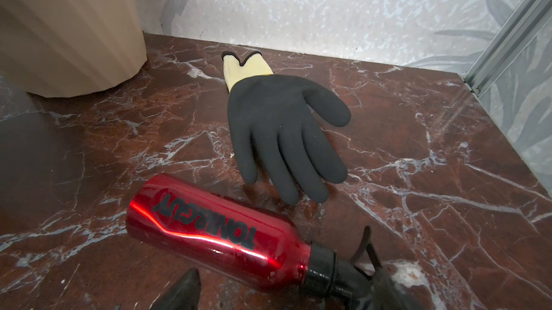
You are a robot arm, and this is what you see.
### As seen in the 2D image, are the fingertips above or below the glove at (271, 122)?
below

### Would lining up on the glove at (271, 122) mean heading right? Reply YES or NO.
NO

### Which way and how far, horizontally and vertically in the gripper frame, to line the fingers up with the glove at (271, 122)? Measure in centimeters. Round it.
left by 1 centimeter, up by 3 centimeters

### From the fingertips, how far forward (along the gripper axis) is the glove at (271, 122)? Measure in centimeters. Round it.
14 centimeters

